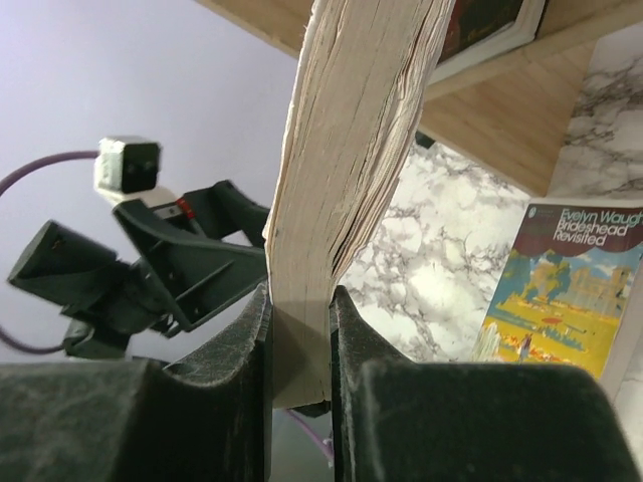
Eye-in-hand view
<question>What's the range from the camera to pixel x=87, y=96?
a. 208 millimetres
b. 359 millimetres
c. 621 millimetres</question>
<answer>c.</answer>
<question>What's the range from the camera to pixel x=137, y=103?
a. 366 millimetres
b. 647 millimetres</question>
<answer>b.</answer>
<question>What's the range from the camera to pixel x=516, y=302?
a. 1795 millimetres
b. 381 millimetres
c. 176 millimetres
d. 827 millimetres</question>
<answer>b.</answer>
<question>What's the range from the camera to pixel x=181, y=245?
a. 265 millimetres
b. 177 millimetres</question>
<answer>a.</answer>
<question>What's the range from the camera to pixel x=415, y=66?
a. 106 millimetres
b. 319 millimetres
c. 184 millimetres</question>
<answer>a.</answer>
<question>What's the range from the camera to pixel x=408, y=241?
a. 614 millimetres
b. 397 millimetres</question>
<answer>a.</answer>
